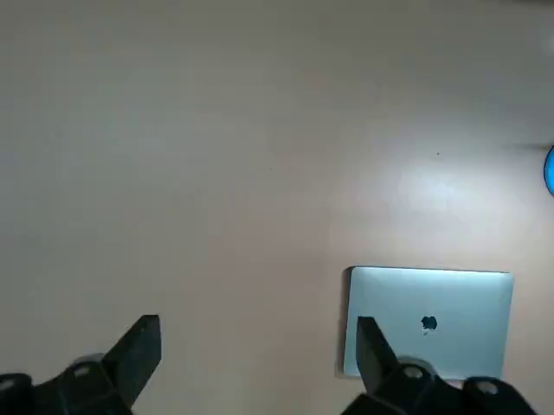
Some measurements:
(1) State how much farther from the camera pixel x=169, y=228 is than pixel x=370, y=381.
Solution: ~0.474 m
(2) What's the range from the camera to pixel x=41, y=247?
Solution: ~0.593 m
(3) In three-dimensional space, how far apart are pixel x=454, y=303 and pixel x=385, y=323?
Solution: ~0.132 m
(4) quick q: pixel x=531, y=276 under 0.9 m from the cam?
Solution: Yes
